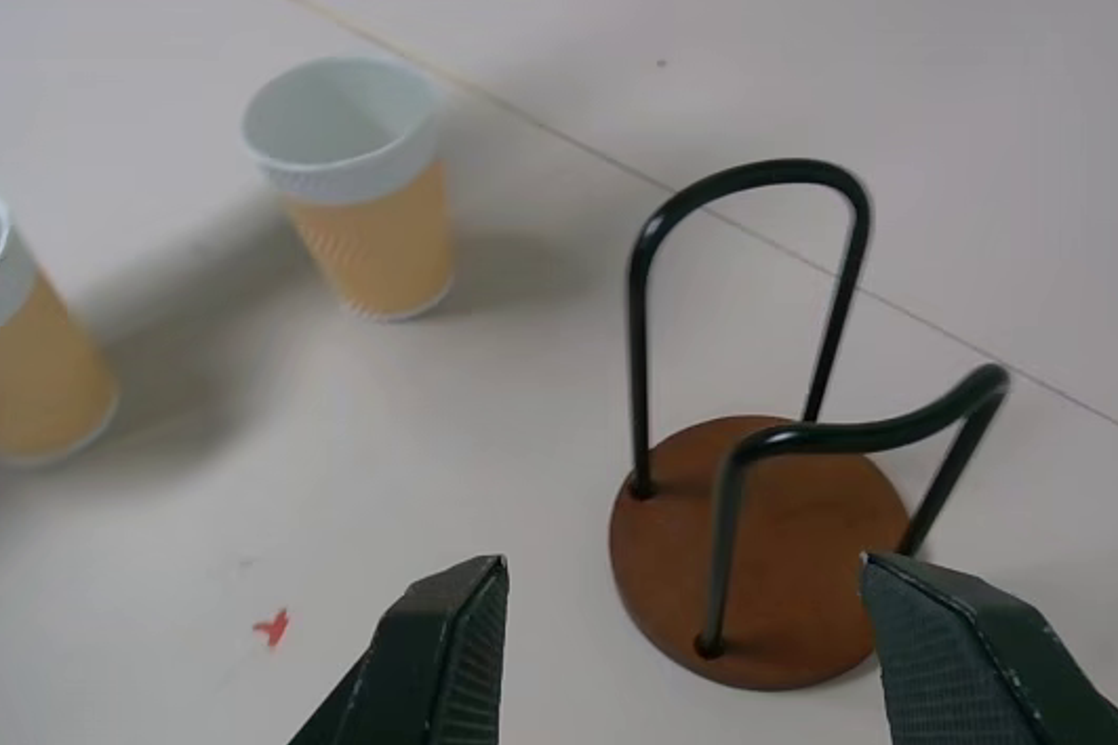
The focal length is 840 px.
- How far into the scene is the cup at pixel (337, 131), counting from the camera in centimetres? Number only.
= 33.5
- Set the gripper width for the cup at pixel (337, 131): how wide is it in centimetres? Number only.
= 5.9
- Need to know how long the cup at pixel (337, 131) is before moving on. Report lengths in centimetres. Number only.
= 9.7
